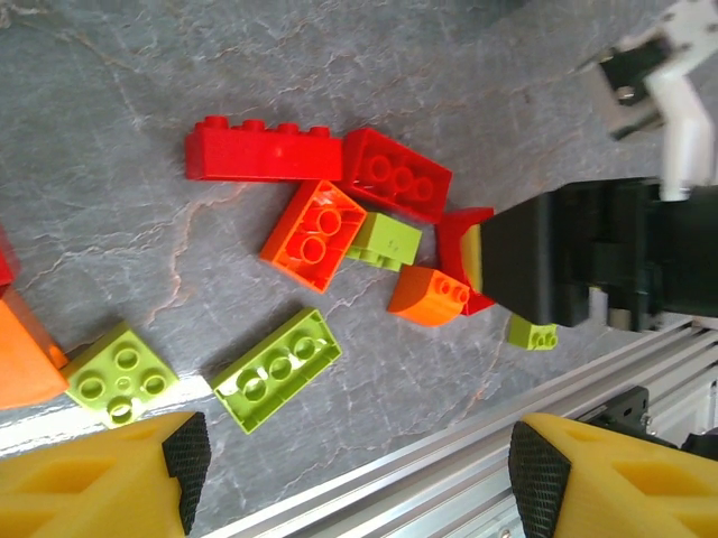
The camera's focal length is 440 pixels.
**Question:** The orange brick at (x=427, y=297): still ahead of the fingertips after they advance 6.3 cm in the direction they face?
**Answer:** Yes.

**Question:** The small lime green square brick at (x=118, y=376): still ahead of the fingertips after they advance 9 cm in the direction they face?
**Answer:** No.

**Question:** lateral offset of the orange brick at (x=427, y=297) from the gripper fingers? Measure in cm. No need to be exact.
**Answer:** 4 to the right

